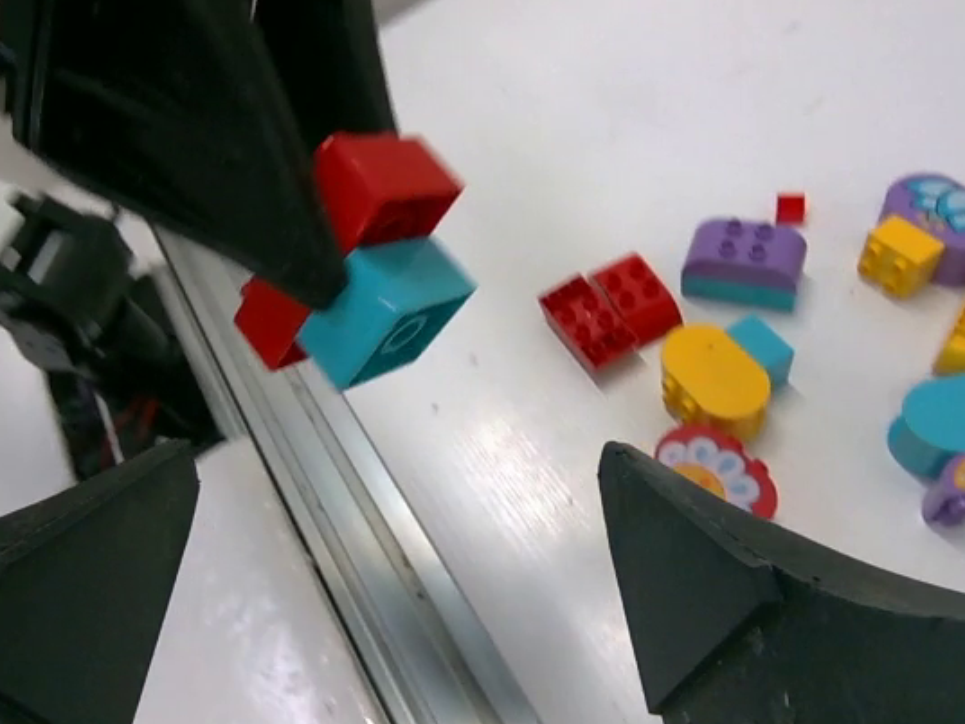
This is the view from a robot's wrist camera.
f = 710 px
<question>If the small teal block seen at (404, 292) were pushed straight away from the purple brick seen at (733, 251), which way would it move from the camera's view, left or right?</question>
<answer>left</answer>
<question>If a torch held at the camera lights two identical objects, which ends up lit more strongly, the purple brick seen at (733, 251) or the small teal block seen at (404, 292)?</question>
<answer>the small teal block</answer>
<question>If the purple brick seen at (733, 251) were nudged slightly to the right in the image, would the gap between it and the small teal block seen at (404, 292) in the photo shrink?</question>
<answer>no</answer>
<question>Were the two exactly the same model, which would appear tinier in this gripper's view, the purple brick seen at (733, 251) or the small teal block seen at (404, 292)?</question>
<answer>the purple brick</answer>
